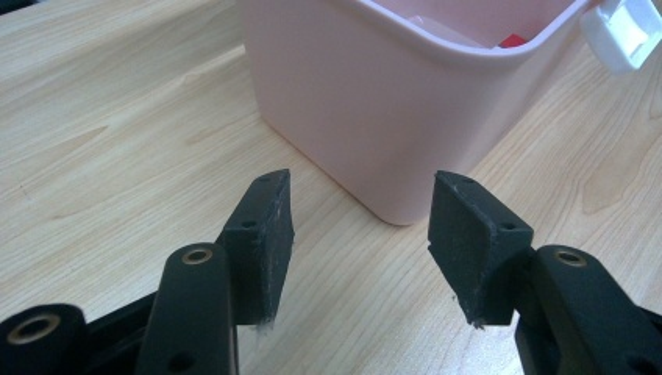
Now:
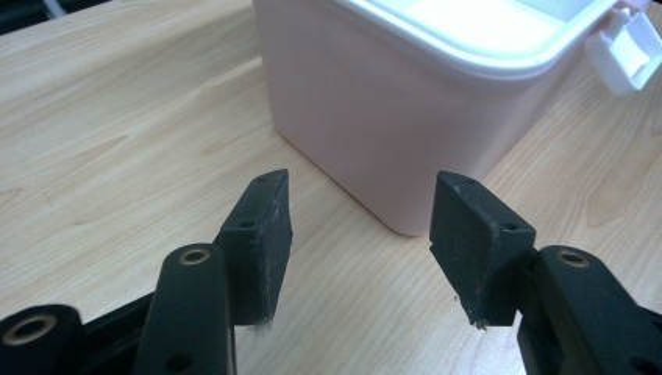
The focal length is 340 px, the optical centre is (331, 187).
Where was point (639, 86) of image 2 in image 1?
[637, 66]
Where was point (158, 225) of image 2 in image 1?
[140, 218]
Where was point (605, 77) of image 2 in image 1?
[601, 56]
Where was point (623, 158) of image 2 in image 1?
[620, 144]
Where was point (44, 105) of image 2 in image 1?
[21, 95]
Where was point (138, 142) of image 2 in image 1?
[119, 133]
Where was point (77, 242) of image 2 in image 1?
[55, 237]
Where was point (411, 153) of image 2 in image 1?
[398, 140]
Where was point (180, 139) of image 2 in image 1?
[163, 129]
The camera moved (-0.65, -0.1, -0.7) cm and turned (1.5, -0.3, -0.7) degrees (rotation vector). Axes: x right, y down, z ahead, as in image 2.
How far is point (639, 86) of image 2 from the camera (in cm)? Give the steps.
Same point in image 1: (637, 66)
Lens distortion: small
Corrected for the turn = (637, 66) rotated by (-1.5, 0.3, 0.7) degrees = (639, 79)
Shift in y = 79 − 86 = -7 px, too small to triangulate
Depth ≈ 15.0 cm
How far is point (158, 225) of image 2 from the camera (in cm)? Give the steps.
Same point in image 1: (140, 218)
Lens distortion: small
Corrected for the turn = (140, 218) rotated by (-1.5, 0.3, 0.7) degrees = (141, 225)
Shift in x = 141 − 158 = -17 px
Pixels from centre = 141 − 331 = -190 px
Depth = (focal length × move right − pixels from centre × move ahead) ÷ shift = (340 × (-0.65) − (-190) × (-0.7)) ÷ (-17) = (-221 − 133) ÷ (-17) = -354 ÷ (-17) = 20.8 cm
